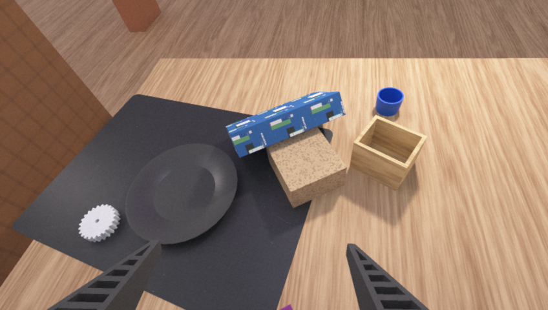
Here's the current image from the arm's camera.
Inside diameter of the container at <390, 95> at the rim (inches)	1.4
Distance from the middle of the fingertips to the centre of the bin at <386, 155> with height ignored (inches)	9.5
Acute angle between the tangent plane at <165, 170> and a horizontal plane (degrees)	24
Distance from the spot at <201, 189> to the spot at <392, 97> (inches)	13.9
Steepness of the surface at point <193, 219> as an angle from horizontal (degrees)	23
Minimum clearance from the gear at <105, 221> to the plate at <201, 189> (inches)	0.6
